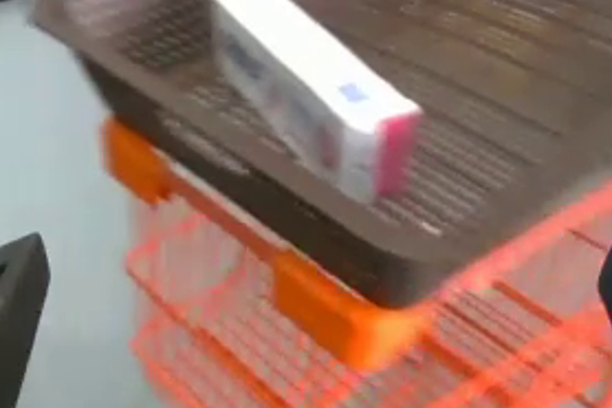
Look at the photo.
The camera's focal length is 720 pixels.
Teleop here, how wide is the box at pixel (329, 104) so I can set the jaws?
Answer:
Probably around 7.2 cm.
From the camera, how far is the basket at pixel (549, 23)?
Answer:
Approximately 55.1 cm.
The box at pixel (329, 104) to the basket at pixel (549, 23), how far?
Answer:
About 24.6 cm apart.
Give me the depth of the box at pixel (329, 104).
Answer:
41.4 cm, roughly.
